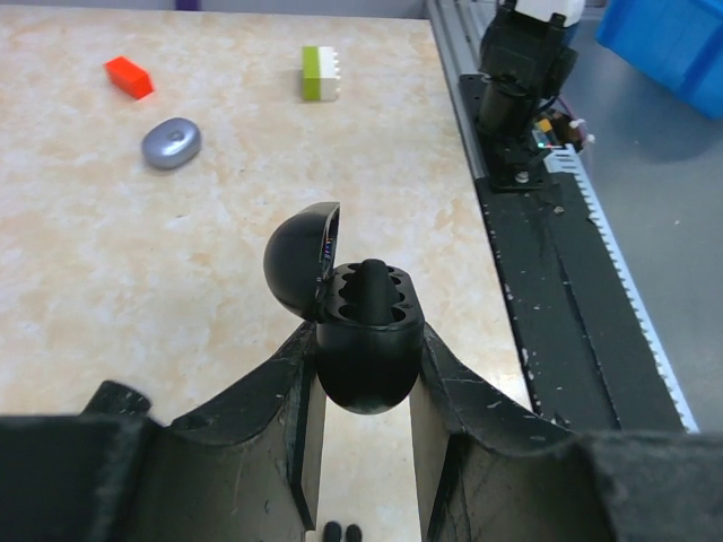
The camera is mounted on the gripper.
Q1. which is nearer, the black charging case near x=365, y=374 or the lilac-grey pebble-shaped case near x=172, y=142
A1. black charging case

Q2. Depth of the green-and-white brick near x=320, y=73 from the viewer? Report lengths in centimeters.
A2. 57

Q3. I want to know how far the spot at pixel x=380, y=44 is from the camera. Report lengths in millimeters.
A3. 670

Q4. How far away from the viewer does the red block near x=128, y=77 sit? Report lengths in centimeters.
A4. 56

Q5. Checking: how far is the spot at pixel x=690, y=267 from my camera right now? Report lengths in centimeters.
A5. 48

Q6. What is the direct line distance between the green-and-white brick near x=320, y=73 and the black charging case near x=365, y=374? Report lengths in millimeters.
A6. 536

